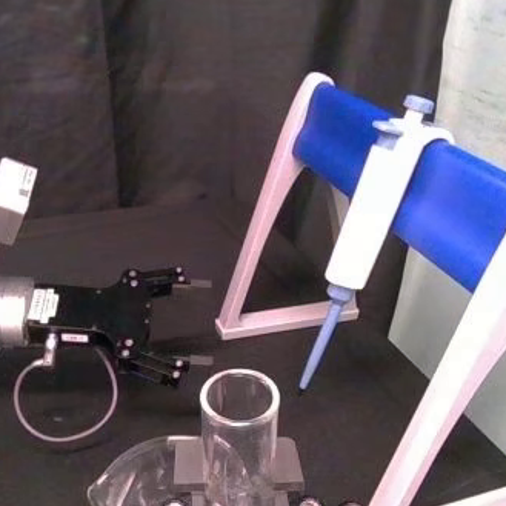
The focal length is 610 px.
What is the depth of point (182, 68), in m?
0.864
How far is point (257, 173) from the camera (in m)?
0.970
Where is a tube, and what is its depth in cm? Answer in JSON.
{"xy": [240, 400], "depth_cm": 14.6}
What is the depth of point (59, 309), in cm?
48.5
